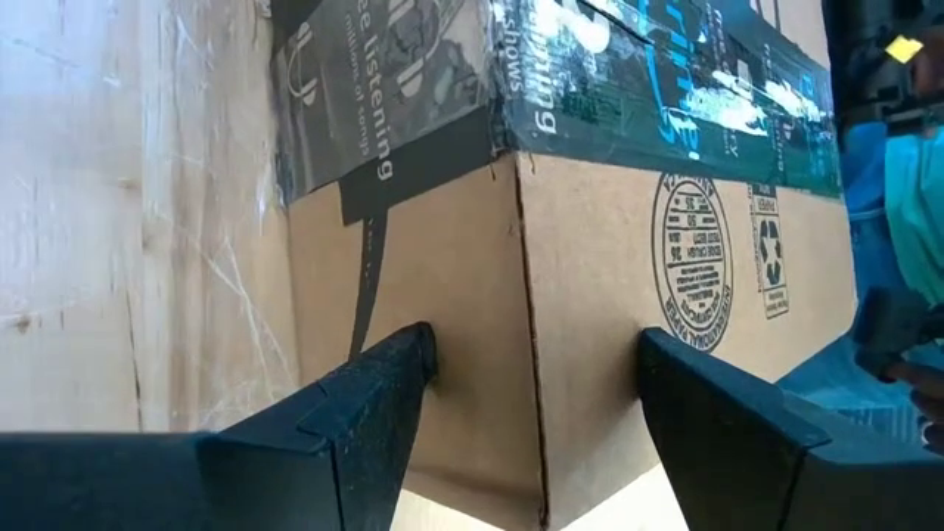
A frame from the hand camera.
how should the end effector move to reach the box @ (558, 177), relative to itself right by 0.006 meters / up by 0.040 meters / back by 0.003 meters
